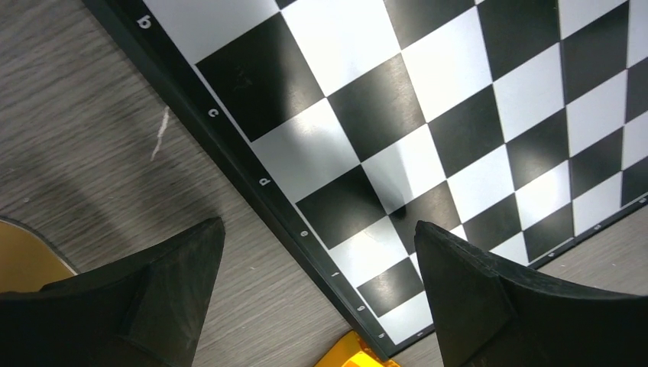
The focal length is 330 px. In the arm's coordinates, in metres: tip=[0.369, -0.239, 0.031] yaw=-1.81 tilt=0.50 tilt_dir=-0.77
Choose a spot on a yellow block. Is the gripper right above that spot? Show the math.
Yellow block: pixel (356, 351)
Spot straight below the gripper: (316, 225)
Offset right in the image ≈ 0.026 m
Offset up in the image ≈ -0.098 m
Image right, in the arm's axes = (cos(yaw), sin(yaw)) = (cos(-1.81), sin(-1.81)) = (-0.237, -0.972)
Image up, in the arm's axes = (-sin(yaw), cos(yaw)) = (0.972, -0.237)
Move = offset right * image right + offset up * image up = 0.026 * (-0.237, -0.972) + (-0.098) * (0.972, -0.237) = (-0.101, -0.002) m
New position = tip + move = (0.369, -0.239) + (-0.101, -0.002) = (0.268, -0.241) m
Length of the move = sqrt((-0.101)^2 + (-0.002)^2) = 0.101 m
Lined up (within 0.02 m)? 0.101 >= 0.02, so no
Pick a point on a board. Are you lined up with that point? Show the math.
Board: pixel (387, 114)
Spot straight below the gripper: (316, 225)
Offset right in the image ≈ 0.028 m
Offset up in the image ≈ 0.049 m
Image right, in the arm's axes = (cos(yaw), sin(yaw)) = (cos(-1.81), sin(-1.81)) = (-0.237, -0.972)
Image up, in the arm's axes = (-sin(yaw), cos(yaw)) = (0.972, -0.237)
Move = offset right * image right + offset up * image up = 0.028 * (-0.237, -0.972) + 0.049 * (0.972, -0.237) = (0.041, -0.039) m
New position = tip + move = (0.369, -0.239) + (0.041, -0.039) = (0.410, -0.278) m
Length of the move = sqrt(0.041^2 + (-0.039)^2) = 0.057 m
Lined up (within 0.02 m)? 0.057 >= 0.02, so no
